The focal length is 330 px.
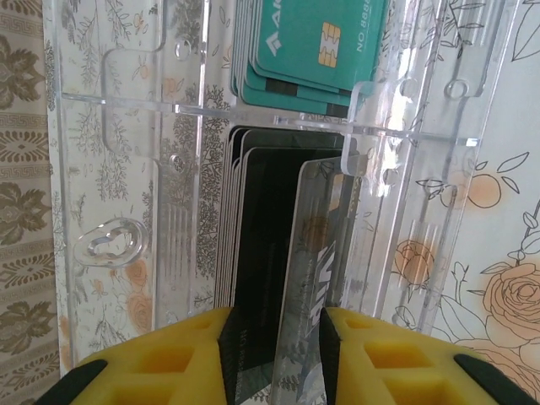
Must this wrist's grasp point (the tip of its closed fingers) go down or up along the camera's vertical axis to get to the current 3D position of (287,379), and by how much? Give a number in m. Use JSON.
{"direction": "down", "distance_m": 0.022}

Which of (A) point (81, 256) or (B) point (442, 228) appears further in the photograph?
(A) point (81, 256)

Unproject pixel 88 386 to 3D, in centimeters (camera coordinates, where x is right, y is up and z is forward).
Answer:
(-3.2, -3.2, 5.7)

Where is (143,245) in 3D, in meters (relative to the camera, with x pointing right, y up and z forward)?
(-0.098, -0.032, 0.250)

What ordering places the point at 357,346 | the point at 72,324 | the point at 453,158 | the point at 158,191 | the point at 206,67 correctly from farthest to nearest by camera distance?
1. the point at 72,324
2. the point at 158,191
3. the point at 206,67
4. the point at 453,158
5. the point at 357,346

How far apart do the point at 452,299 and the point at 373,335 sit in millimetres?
79

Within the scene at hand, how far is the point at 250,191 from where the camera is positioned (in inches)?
3.44

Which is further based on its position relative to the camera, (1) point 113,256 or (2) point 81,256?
(2) point 81,256

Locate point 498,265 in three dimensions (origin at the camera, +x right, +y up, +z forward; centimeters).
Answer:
(8.5, -2.3, 12.2)

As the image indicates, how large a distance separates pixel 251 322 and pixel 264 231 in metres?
0.028

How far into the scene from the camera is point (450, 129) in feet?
0.406

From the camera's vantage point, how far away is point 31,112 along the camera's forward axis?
1.096ft

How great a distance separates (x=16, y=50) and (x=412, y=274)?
392mm

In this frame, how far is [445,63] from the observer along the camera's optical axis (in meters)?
0.122

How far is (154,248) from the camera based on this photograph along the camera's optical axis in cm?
24.3

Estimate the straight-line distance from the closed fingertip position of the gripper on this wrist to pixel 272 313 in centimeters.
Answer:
0.7

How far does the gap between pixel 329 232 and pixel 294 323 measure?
0.030 meters

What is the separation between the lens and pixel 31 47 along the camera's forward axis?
32.0 cm

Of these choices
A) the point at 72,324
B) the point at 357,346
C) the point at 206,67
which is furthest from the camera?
the point at 72,324

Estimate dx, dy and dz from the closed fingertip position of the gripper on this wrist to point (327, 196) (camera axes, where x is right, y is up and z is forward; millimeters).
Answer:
(15, 36, 8)

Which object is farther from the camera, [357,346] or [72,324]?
[72,324]

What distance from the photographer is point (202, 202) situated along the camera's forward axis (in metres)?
0.206

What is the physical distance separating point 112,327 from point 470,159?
311 millimetres

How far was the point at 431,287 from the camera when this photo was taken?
13.6cm

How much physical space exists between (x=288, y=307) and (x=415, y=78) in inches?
3.91

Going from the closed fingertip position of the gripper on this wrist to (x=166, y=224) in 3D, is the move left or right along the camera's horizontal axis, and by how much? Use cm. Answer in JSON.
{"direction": "left", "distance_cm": 7.7}

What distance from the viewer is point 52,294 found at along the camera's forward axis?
402 mm
